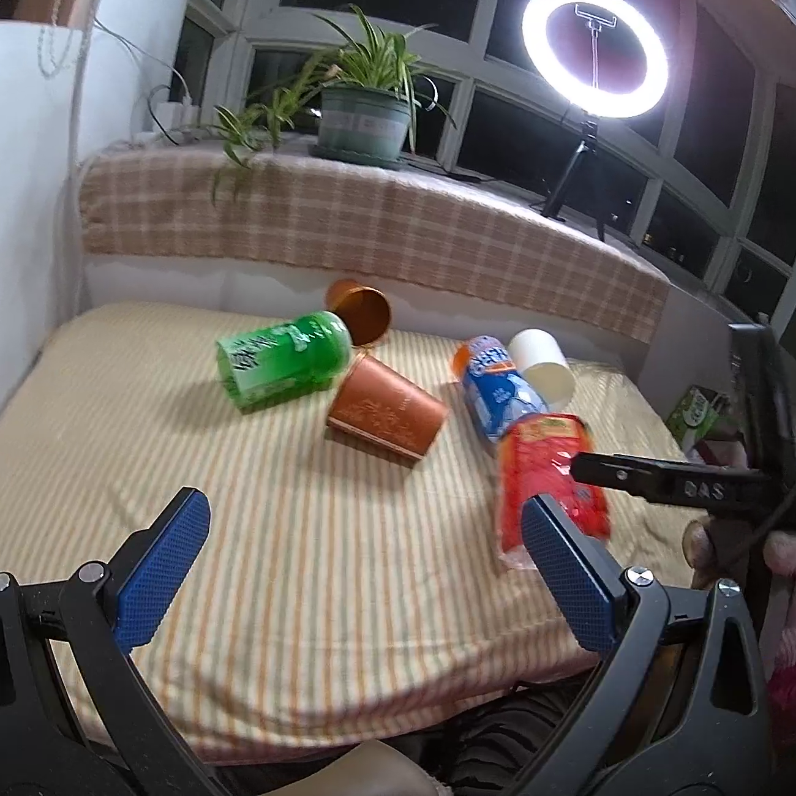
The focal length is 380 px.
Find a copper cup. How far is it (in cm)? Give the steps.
Pixel: (360, 312)
Endpoints: (340, 280), (381, 337)
Size in pixels = √((381 − 340)² + (337 − 280)²) = 70 px
Physical size ≈ 8.7 cm
Depth = focal length × physical size / size in pixels = 380 × 8.7 / 70 = 47.2 cm
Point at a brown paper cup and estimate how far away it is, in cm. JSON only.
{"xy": [391, 417], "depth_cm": 28.3}
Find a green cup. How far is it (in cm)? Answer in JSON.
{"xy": [280, 362], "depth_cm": 31.3}
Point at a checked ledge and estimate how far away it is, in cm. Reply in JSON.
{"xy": [360, 226], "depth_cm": 42.1}
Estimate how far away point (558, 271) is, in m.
0.466
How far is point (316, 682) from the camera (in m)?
0.160
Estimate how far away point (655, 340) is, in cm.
56.2
